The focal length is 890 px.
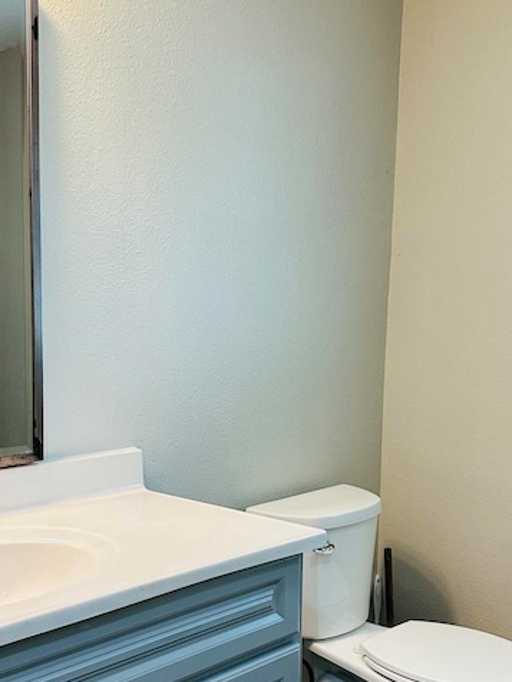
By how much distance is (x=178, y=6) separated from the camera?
6.77 feet

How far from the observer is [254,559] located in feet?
4.90

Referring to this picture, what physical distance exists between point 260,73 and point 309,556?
120 centimetres

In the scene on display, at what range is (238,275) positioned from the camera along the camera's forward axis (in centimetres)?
225

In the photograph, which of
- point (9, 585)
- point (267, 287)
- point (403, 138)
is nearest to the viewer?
point (9, 585)

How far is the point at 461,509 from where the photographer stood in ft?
8.70

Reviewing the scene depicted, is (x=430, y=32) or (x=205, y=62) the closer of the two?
(x=205, y=62)

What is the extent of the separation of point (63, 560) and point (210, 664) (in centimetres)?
31

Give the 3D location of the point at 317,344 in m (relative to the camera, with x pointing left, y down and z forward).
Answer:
(-0.17, 0.01, 2.52)

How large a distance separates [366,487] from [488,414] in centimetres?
43

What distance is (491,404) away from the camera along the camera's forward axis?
258cm

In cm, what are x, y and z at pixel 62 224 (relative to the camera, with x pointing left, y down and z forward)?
(40, -24, 184)

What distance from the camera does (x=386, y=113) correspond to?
8.99 feet

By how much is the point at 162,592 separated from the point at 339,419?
1364 millimetres

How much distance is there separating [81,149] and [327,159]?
852mm

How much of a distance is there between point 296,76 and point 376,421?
1047 millimetres

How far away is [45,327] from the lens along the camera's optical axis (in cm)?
181

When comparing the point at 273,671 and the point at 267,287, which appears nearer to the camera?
the point at 273,671

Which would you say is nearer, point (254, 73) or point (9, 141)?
point (9, 141)

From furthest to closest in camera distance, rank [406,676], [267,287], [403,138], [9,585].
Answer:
1. [403,138]
2. [267,287]
3. [406,676]
4. [9,585]

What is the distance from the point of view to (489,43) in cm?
259

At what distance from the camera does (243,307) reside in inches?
89.2

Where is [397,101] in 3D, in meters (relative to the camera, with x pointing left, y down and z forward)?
(-0.42, -0.71, 2.78)
